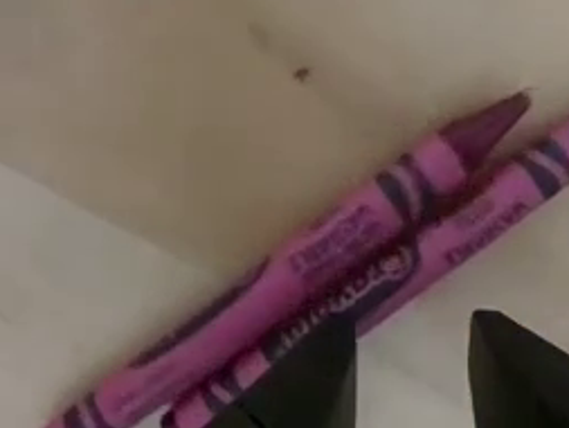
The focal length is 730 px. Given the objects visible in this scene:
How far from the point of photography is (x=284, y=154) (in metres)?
0.111

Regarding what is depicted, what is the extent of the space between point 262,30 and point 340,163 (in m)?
0.023

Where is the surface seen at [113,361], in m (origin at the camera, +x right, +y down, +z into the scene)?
(-0.027, 0.024, 0.120)

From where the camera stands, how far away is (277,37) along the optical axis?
0.106 metres

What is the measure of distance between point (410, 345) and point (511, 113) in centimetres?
4.2

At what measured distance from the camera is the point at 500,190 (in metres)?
0.109

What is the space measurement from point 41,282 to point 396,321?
0.057m

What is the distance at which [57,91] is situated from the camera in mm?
108

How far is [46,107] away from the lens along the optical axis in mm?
108

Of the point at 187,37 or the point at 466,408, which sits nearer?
the point at 187,37

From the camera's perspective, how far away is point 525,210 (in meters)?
0.110

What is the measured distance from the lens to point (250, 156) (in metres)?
0.111

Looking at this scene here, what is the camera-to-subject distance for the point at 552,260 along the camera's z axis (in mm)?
118

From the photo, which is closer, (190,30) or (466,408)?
(190,30)

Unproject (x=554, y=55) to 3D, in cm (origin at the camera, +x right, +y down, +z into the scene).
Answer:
(4.2, -2.4, 10.8)

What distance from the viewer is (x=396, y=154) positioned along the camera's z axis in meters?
0.112

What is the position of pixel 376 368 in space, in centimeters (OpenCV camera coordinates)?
(1.6, 2.6, 12.3)

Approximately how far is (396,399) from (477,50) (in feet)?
0.197

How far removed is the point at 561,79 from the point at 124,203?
70mm
